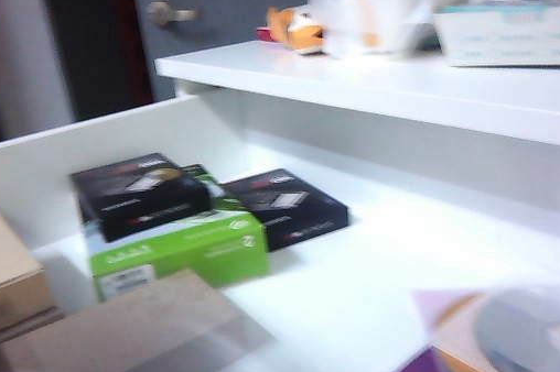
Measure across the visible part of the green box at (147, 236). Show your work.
Physical size ≈ 14.1 cm
Edges: (87, 248), (253, 216)
Size in the image = √((253 - 87)² + (248 - 216)²) = 169 px
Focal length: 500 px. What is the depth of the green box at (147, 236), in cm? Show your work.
Depth = focal length × physical size / size in the image = 500 × 14.1 / 169 = 41.7 cm
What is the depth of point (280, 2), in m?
1.179
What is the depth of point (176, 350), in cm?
32.4
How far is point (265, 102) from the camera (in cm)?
58.3
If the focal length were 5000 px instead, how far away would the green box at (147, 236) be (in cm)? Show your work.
Depth = focal length × physical size / size in the image = 5000 × 14.1 / 169 = 417.2 cm
